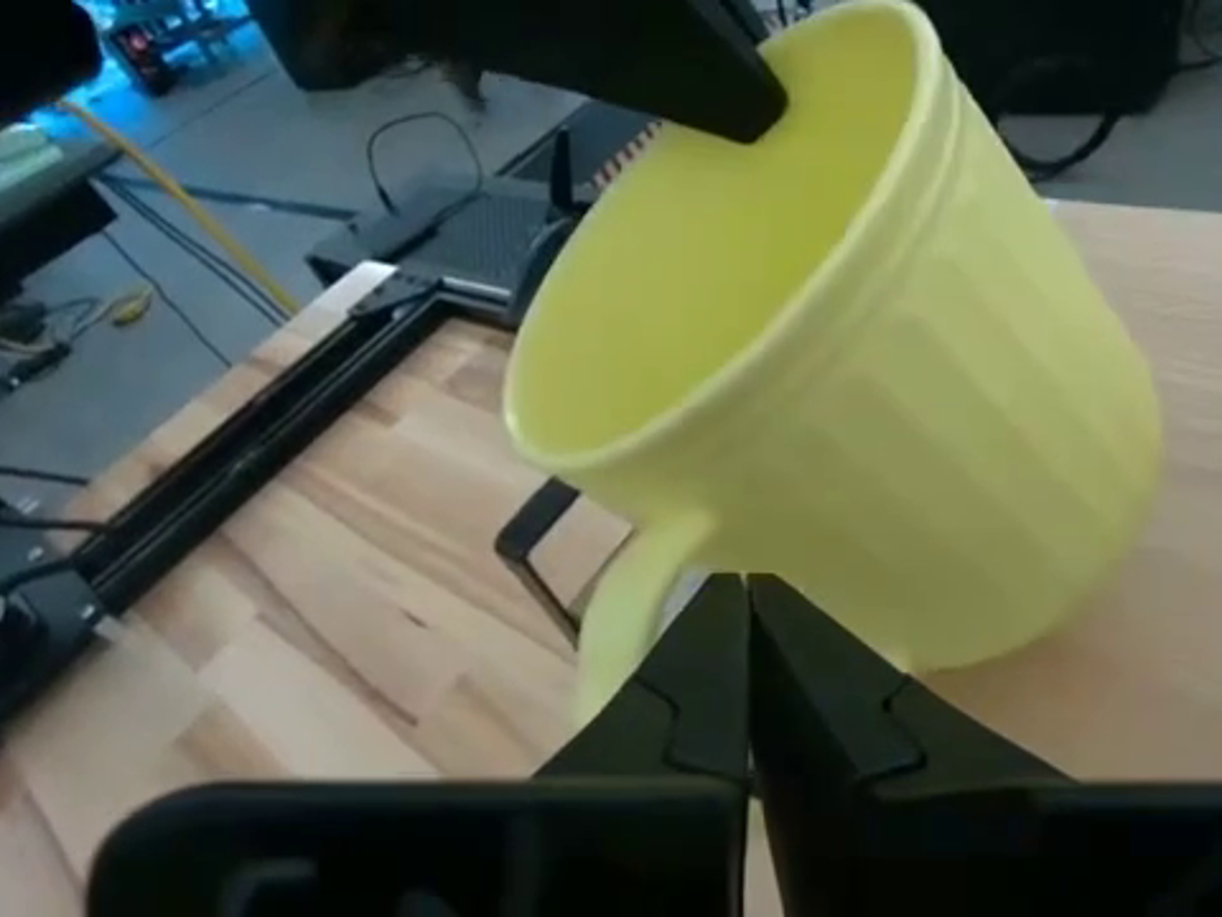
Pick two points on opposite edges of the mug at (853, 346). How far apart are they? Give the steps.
Actual size: about 9.7 cm
Edge pixels: (511, 432), (1094, 286)
Apparent size = sqrt((1094 - 511)^2 + (432 - 286)^2) = 601 px
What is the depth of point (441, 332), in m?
0.65
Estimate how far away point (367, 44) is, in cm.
13.9
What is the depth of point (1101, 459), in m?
0.14
